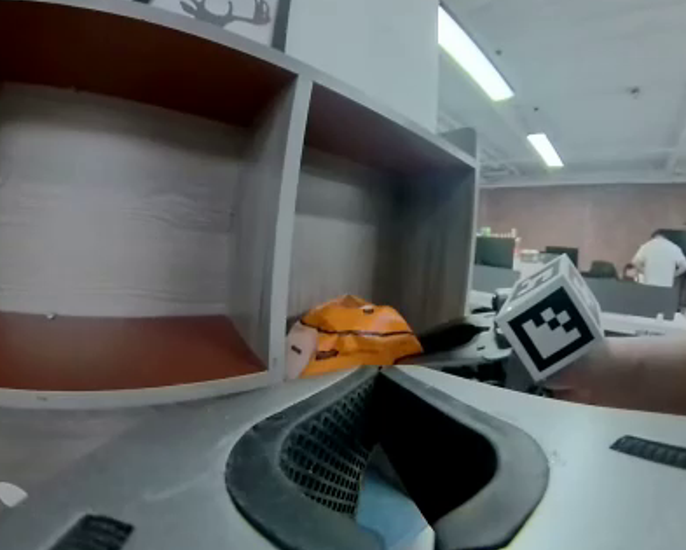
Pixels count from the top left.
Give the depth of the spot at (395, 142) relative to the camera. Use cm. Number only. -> 25.3
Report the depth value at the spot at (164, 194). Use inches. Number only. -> 8.9
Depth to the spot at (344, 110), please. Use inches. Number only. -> 7.7
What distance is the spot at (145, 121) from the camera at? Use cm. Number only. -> 19.8
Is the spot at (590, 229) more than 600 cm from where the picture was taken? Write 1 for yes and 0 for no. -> 0
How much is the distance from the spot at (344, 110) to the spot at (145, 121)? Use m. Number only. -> 0.192
